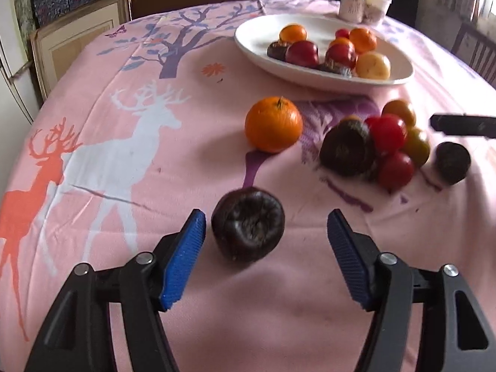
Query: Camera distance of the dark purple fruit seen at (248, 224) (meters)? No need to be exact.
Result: 0.11
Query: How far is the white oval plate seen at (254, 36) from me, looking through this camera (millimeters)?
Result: 310
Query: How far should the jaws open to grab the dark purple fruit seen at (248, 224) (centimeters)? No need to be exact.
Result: 4
